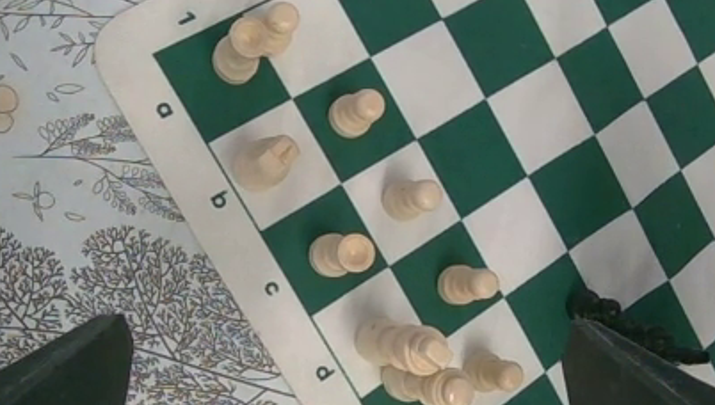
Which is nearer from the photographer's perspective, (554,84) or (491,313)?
(491,313)

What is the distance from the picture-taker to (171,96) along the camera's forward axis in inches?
10.88

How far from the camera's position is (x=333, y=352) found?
286 millimetres

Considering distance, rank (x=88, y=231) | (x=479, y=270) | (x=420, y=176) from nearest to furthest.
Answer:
(x=88, y=231)
(x=479, y=270)
(x=420, y=176)

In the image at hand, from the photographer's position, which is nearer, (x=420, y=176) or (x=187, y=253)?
(x=187, y=253)

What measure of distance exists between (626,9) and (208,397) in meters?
0.25

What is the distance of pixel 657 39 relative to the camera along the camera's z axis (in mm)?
353

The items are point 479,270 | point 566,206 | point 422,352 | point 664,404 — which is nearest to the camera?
point 664,404

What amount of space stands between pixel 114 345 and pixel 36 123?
0.15 metres

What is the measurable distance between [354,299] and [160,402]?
0.08 metres

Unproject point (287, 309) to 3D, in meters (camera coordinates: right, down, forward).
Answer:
(-0.026, 0.040, 0.282)

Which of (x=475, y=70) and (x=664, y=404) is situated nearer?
(x=664, y=404)

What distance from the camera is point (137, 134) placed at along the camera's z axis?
10.67 inches

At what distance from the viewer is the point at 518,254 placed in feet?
1.04

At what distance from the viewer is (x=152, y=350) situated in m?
0.27

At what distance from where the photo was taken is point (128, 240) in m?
0.27

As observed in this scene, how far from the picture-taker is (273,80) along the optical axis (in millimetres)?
289

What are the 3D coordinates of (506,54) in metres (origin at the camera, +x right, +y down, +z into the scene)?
(0.063, -0.062, 0.324)

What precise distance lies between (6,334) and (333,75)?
14.9cm

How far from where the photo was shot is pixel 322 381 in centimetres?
28.4

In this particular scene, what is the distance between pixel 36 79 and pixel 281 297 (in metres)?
0.11

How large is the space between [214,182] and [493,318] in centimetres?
12.5

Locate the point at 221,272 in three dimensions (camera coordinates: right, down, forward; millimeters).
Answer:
(-49, 26, 275)
